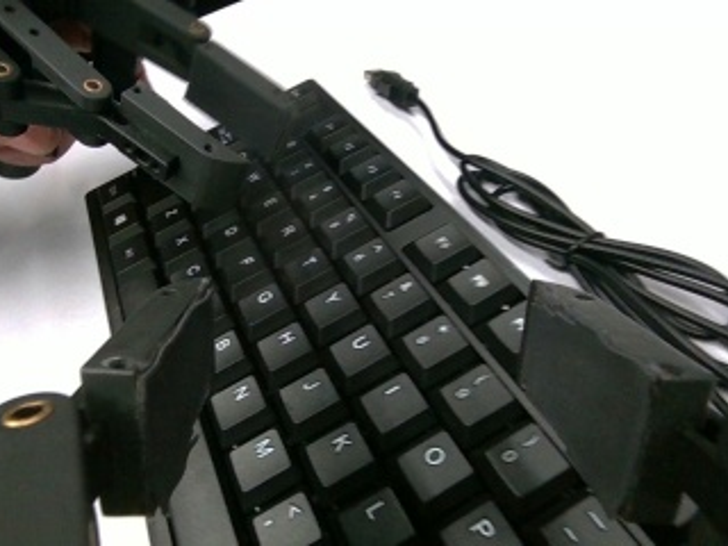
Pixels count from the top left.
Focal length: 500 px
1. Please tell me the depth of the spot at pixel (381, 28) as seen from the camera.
around 30.8 cm
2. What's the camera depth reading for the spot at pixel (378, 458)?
around 12.8 cm
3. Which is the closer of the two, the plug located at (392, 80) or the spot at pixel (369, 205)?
the spot at pixel (369, 205)
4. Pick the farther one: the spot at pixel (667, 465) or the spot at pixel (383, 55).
the spot at pixel (383, 55)
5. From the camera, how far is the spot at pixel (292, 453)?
around 13.2 cm
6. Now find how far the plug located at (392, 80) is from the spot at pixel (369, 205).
around 10.1 cm
